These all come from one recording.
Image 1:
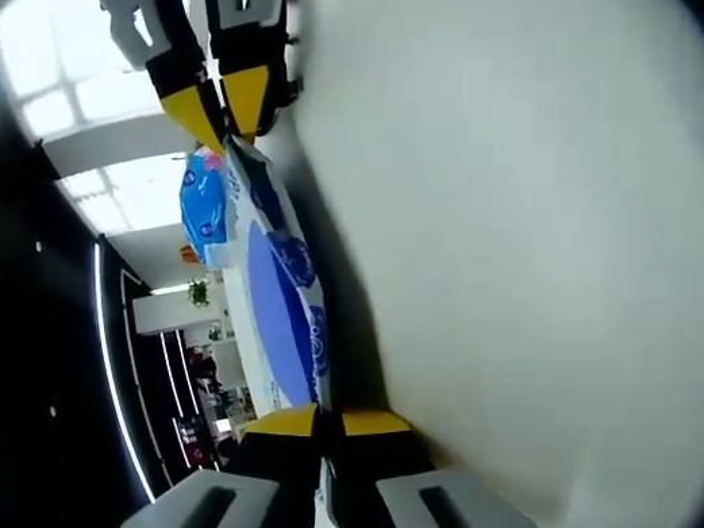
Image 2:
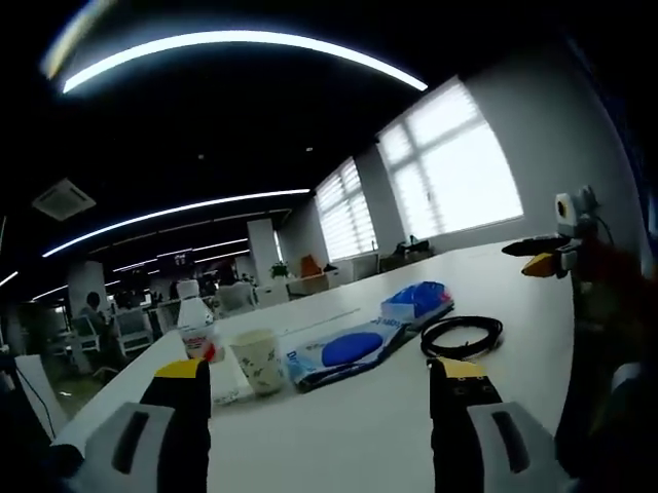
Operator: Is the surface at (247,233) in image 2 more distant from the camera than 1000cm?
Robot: No.
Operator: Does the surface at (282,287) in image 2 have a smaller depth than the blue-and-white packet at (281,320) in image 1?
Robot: No.
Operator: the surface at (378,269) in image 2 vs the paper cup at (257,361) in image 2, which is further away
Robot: The surface at (378,269) in image 2.
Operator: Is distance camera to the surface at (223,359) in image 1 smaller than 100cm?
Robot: No.
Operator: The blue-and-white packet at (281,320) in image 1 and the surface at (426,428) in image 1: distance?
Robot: Approximately 8cm.
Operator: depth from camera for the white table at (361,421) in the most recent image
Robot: Approximately 17cm.
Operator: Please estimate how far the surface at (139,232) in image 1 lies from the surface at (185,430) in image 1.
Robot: Approximately 323cm.
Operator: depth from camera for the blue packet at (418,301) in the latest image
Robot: Approximately 40cm.
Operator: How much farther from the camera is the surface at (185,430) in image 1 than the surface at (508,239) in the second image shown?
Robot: 81cm.
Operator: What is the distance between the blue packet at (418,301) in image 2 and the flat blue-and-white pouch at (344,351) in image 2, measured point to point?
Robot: Approximately 18cm.
